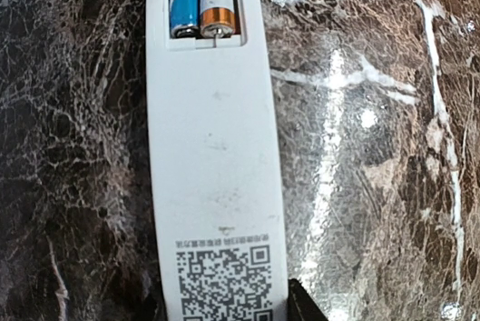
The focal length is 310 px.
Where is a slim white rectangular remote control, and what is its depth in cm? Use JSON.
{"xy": [211, 107], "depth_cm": 8.4}
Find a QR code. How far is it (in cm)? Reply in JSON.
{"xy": [225, 283], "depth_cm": 7.7}
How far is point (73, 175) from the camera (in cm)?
9.8
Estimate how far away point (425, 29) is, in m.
0.120
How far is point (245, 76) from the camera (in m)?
0.085
